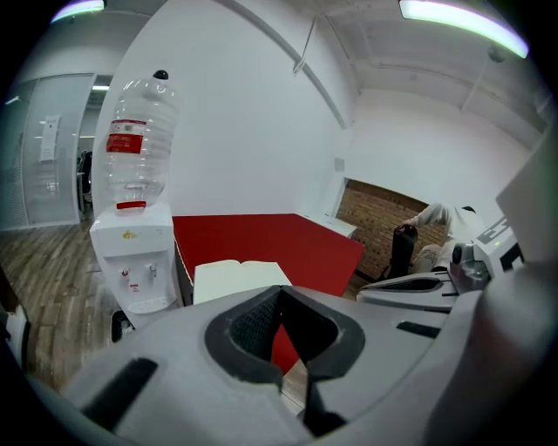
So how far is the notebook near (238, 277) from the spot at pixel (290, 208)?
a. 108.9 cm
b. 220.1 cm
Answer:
a.
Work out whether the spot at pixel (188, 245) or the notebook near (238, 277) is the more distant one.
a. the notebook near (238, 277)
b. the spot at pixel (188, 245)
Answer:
b.
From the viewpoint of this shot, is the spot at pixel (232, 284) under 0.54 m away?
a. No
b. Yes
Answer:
b.
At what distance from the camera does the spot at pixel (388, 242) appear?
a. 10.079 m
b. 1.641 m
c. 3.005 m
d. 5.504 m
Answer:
b.
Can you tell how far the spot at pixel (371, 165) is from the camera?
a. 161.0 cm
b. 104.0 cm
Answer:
a.
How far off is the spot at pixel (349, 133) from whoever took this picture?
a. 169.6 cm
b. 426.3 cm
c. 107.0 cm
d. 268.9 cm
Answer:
a.
